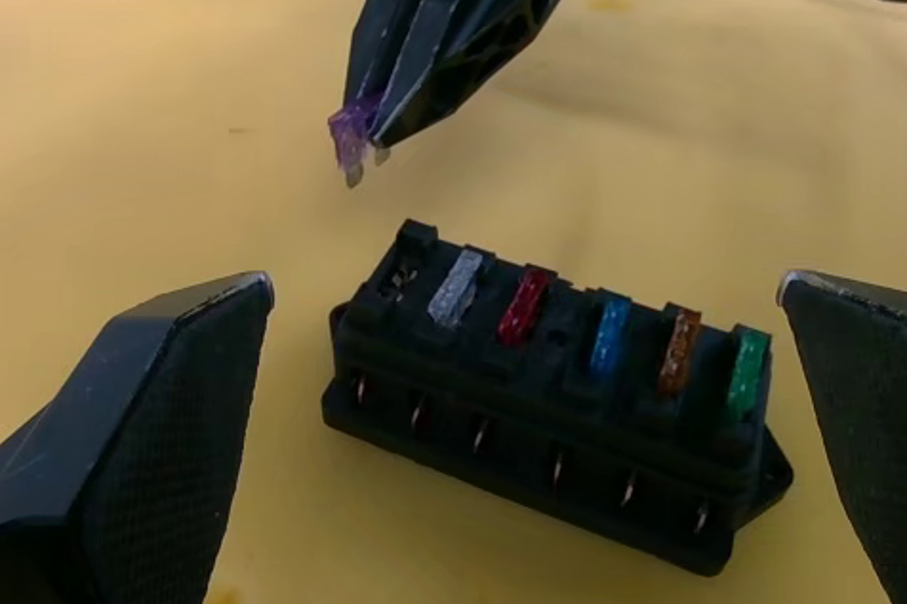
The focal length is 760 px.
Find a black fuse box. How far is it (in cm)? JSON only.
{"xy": [519, 412], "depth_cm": 15.7}
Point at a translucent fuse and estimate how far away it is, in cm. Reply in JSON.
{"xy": [450, 302], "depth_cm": 16.3}
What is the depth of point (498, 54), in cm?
16.1
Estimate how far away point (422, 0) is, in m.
0.155
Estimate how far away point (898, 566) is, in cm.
7.7
